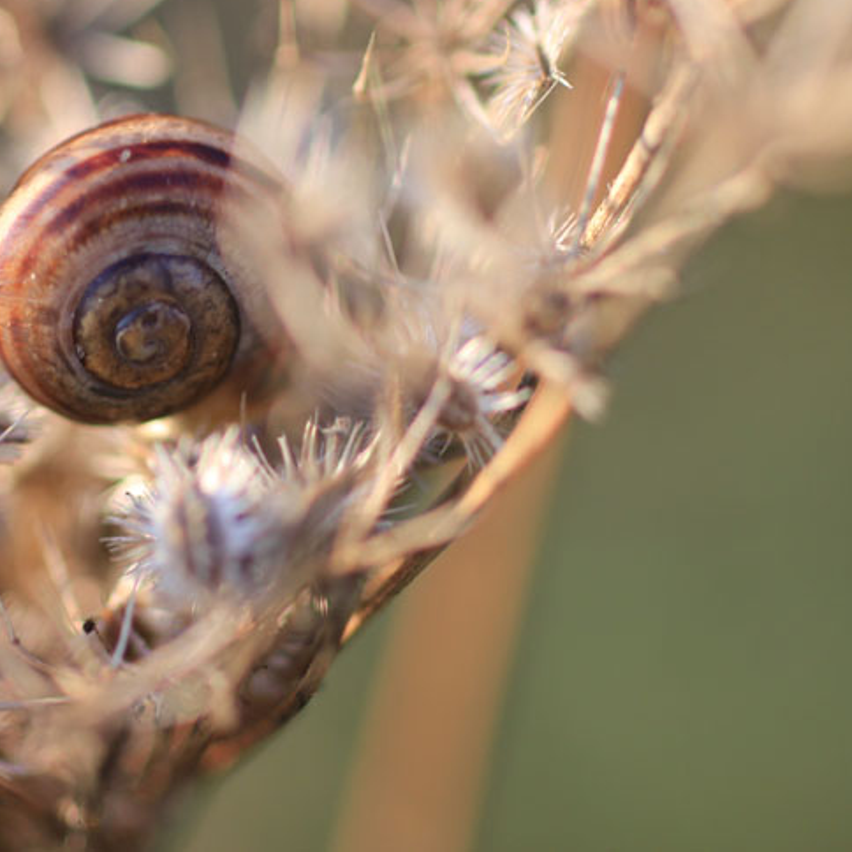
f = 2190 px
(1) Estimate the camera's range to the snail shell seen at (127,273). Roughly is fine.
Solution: about 11 cm
